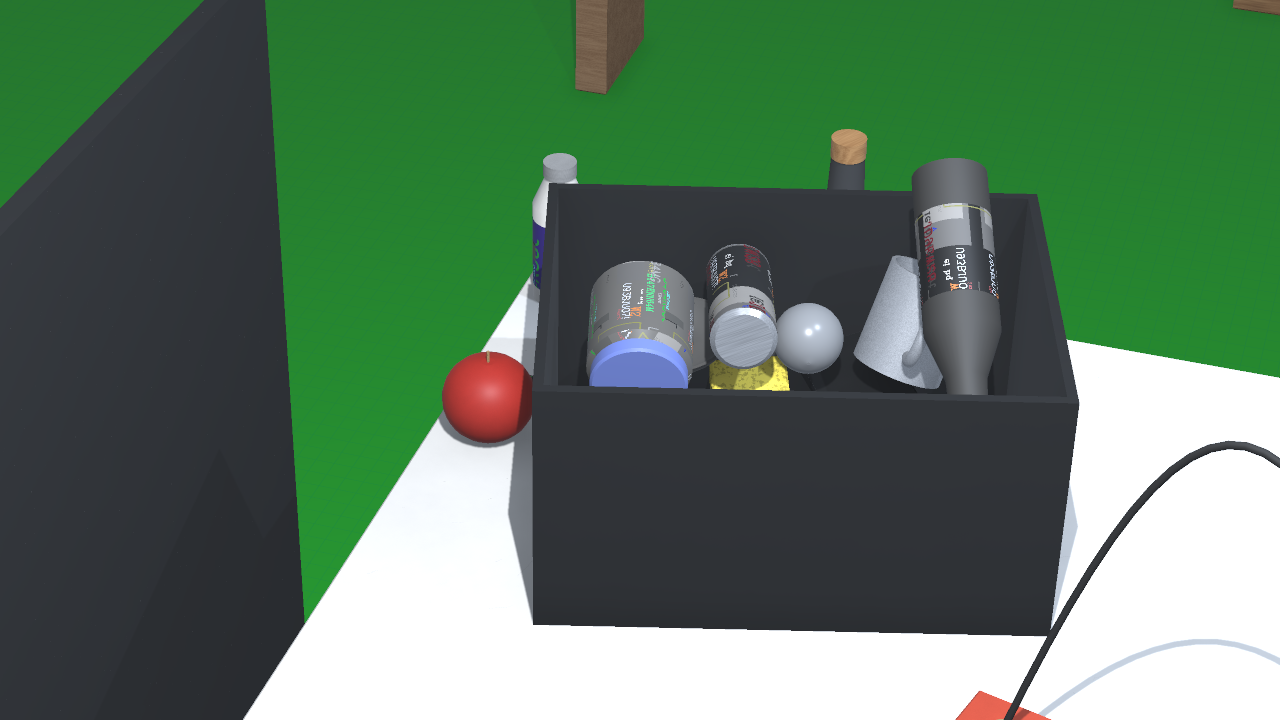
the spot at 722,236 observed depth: 7.6 ft
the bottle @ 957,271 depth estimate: 7.0 ft
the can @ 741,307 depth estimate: 7.1 ft
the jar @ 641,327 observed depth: 7.1 ft
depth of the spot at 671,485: 6.9 ft
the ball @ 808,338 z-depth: 7.3 ft
